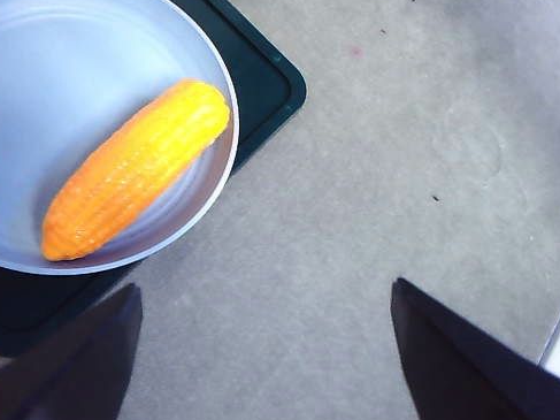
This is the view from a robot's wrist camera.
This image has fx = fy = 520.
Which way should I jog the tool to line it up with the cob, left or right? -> left
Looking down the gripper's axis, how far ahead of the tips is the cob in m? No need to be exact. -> approx. 0.17 m
